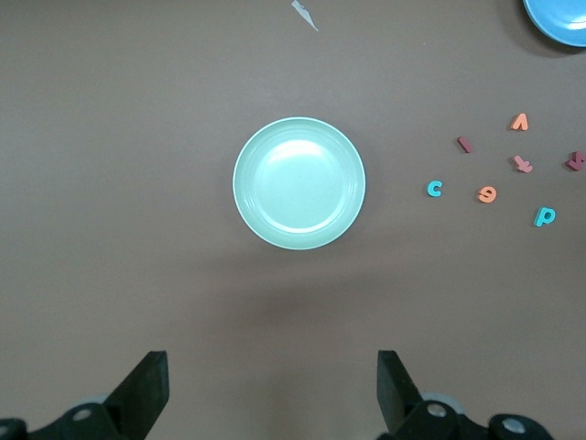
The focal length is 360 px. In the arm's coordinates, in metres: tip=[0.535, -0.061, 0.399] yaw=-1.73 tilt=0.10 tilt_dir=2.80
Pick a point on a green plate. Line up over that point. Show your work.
Green plate: at (299, 182)
Where the gripper would land: (293, 216)
Error right in the picture ~ 0.011 m
Error up in the picture ~ 0.052 m
Picture right, in the arm's axes = (cos(yaw), sin(yaw)) = (cos(-1.73), sin(-1.73)) = (-0.159, -0.987)
Picture up, in the arm's axes = (-sin(yaw), cos(yaw)) = (0.987, -0.159)
Move = error right * picture right + error up * picture up = 0.011 * (-0.159, -0.987) + 0.052 * (0.987, -0.159) = (0.050, -0.019) m
Target = tip + move = (0.535, -0.061) + (0.050, -0.019) = (0.585, -0.080) m
Length of the move = sqrt(0.050**2 + (-0.019)**2) = 0.053 m
Lined up already (within 0.02 m)? 0.053 >= 0.02, so no
